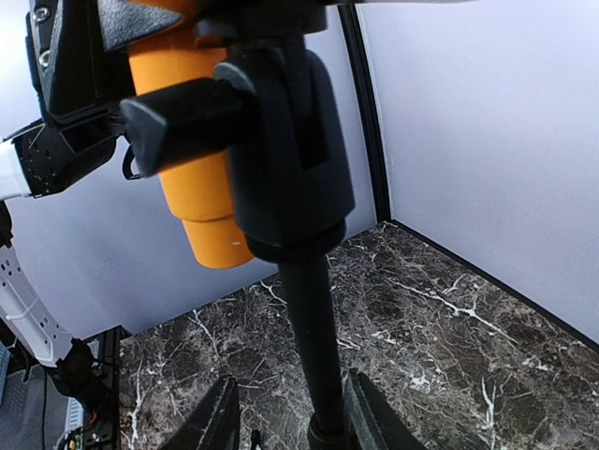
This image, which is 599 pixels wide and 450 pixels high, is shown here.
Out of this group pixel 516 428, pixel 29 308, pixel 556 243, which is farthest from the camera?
pixel 556 243

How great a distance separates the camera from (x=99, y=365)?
538 mm

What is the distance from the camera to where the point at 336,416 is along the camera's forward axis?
83 mm

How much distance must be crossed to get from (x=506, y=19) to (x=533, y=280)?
0.422 m

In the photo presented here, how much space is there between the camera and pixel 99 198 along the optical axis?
22.01 inches

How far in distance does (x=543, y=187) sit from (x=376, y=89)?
42.5cm

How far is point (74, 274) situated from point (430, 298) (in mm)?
726

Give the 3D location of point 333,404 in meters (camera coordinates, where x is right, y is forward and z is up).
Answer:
(0.012, 0.081, -0.051)

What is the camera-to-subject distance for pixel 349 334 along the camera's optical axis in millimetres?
511

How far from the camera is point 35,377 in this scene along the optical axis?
0.532 m

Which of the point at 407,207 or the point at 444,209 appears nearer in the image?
the point at 444,209

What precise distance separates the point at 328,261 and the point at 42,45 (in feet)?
2.179

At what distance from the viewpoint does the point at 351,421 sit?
0.085 meters

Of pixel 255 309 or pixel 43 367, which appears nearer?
pixel 43 367

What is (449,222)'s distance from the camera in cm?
61.3

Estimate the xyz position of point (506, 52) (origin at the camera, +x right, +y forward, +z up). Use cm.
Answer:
(30.9, 34.0, 24.8)

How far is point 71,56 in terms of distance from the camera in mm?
76

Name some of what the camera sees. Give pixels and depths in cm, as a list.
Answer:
- pole [309,309]: 6.8 cm
